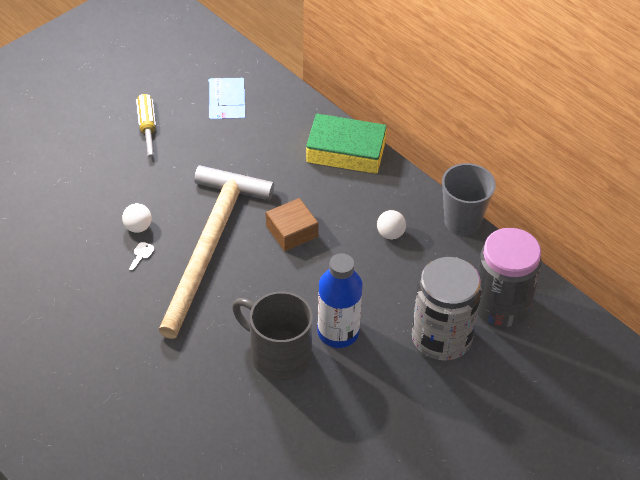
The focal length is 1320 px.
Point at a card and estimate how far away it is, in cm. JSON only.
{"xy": [226, 98], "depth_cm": 199.7}
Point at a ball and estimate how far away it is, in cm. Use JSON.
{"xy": [391, 224], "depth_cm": 179.8}
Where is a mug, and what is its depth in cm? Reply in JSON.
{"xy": [278, 324], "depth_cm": 170.9}
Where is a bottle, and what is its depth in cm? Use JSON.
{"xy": [339, 303], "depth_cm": 163.6}
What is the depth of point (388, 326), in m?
1.73
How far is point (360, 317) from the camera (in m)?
1.74
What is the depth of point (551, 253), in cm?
241.0
